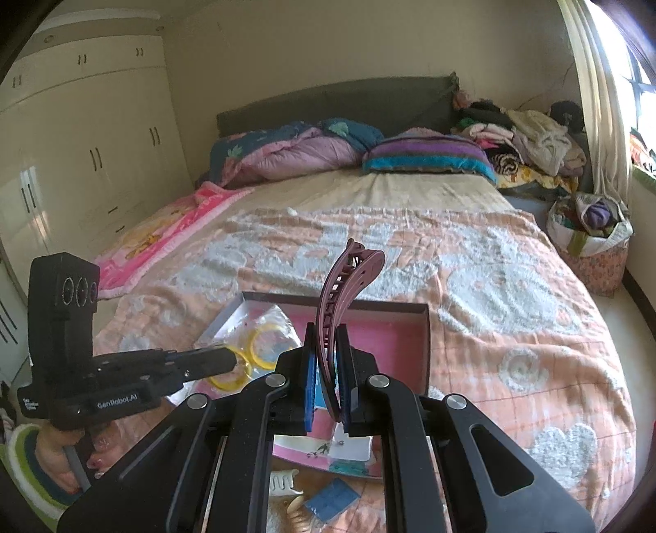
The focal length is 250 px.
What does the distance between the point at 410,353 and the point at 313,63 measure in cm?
233.2

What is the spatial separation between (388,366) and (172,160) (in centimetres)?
301.4

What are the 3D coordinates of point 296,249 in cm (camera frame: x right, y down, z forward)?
(-6.9, -4.4, 57.9)

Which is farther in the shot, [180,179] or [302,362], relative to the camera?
[180,179]

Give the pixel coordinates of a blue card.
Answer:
(332, 500)

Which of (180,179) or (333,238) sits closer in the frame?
(333,238)

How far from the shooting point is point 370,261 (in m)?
0.138

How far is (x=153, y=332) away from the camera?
39.9 cm

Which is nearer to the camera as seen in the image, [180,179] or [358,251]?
[358,251]

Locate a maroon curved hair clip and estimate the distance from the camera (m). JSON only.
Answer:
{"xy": [349, 282], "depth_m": 0.125}

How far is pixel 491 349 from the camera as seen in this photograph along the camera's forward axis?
250 mm

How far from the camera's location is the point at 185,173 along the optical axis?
2.475 m

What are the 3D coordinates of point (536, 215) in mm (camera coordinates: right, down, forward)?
(1242, -317, 1076)

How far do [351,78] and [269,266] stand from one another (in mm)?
1967

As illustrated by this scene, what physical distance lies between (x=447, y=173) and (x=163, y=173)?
268.8cm

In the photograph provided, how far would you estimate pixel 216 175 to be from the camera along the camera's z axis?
4.288 ft

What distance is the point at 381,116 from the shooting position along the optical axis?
1632 millimetres

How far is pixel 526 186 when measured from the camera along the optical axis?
1.071 m

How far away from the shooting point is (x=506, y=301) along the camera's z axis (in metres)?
0.326
